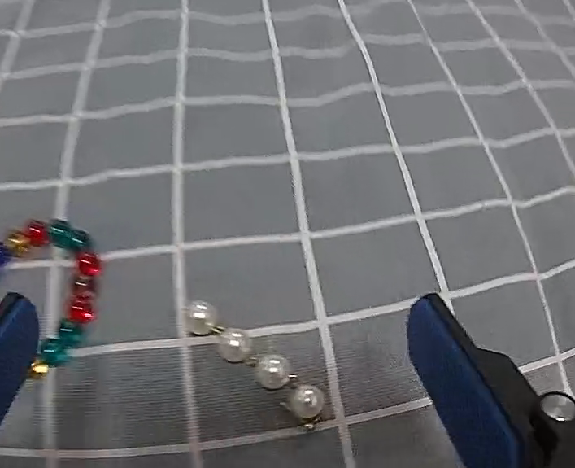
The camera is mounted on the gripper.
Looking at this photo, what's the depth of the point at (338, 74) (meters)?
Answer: The depth is 0.247 m.
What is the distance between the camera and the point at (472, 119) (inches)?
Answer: I'd estimate 9.5 in.
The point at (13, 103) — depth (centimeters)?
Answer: Estimated at 21.3 cm.
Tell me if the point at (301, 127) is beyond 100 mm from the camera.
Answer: yes
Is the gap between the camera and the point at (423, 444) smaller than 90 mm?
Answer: no
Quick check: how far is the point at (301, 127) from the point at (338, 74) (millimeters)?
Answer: About 44 mm apart.
